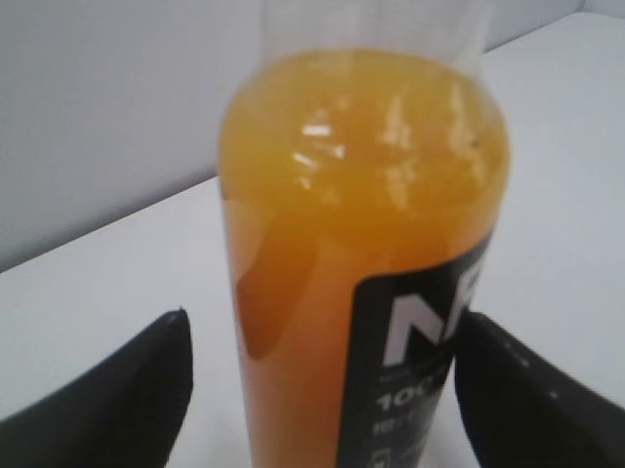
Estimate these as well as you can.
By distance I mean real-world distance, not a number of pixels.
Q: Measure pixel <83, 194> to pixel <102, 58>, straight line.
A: approximately 6.8cm
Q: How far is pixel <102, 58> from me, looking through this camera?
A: approximately 22.6cm
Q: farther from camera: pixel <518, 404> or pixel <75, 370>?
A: pixel <75, 370>
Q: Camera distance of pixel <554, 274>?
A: approximately 24.6cm
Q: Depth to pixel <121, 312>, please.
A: approximately 20.2cm
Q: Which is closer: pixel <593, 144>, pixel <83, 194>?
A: pixel <83, 194>
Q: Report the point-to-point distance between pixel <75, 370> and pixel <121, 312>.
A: approximately 2.9cm
